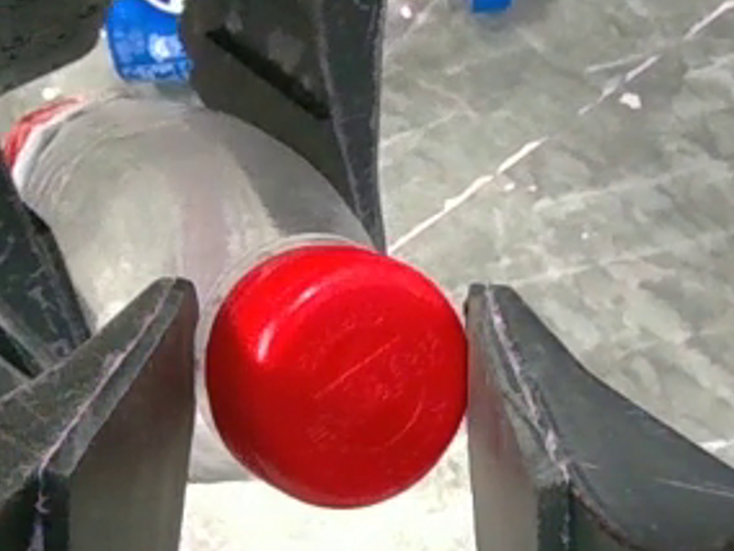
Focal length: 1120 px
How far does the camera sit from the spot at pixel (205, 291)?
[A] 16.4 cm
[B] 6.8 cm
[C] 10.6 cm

A

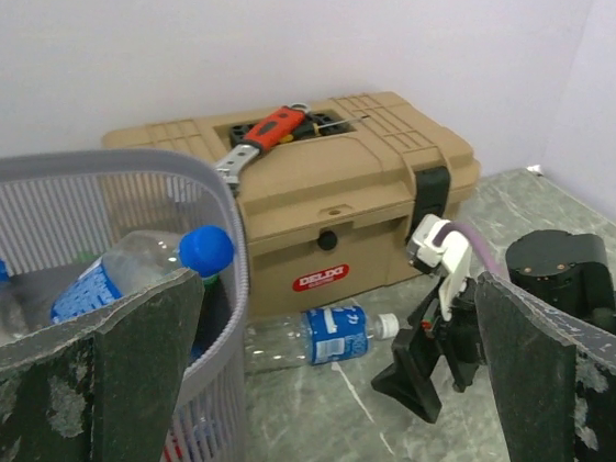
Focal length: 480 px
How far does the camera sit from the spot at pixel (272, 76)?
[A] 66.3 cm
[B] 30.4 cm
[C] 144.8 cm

A

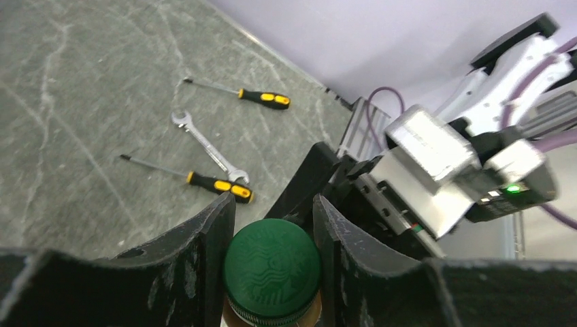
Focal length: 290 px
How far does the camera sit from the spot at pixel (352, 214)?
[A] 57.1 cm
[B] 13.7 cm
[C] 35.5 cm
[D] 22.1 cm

D

